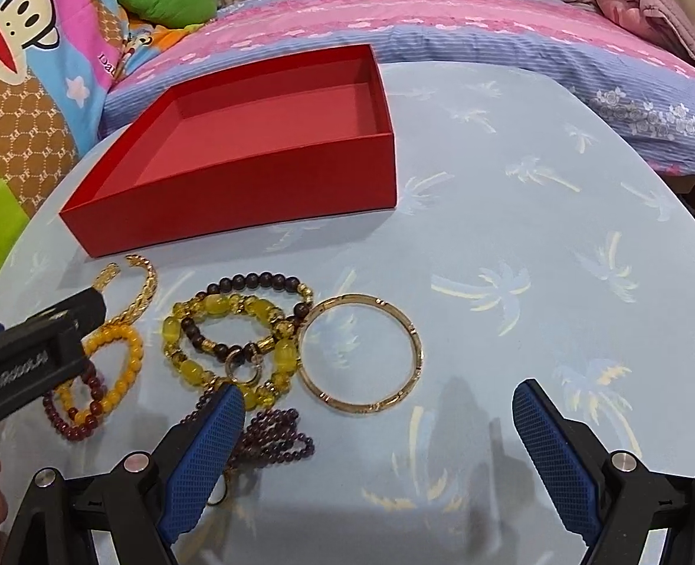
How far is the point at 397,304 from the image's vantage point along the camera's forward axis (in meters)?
0.176

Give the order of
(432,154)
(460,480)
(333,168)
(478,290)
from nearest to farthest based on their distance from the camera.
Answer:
(460,480) < (478,290) < (333,168) < (432,154)

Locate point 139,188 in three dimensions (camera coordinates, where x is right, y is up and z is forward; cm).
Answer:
(-13.0, 5.8, 19.6)

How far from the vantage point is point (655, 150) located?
0.406m

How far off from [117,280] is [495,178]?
0.271 m

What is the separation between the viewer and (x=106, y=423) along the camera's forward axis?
0.504 ft

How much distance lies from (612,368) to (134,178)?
0.396 meters

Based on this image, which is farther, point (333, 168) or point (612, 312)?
point (333, 168)

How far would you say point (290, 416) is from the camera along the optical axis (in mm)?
139

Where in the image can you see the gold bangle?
(360, 353)

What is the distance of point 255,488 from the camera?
5.06 inches

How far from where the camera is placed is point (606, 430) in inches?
4.60

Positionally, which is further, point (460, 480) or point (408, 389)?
point (408, 389)

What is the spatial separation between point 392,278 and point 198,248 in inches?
5.06

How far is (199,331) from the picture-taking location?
17.9cm

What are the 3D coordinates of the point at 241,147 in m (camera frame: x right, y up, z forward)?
(-0.097, 0.122, 0.307)

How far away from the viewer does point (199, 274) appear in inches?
8.29

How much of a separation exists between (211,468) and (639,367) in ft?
0.598
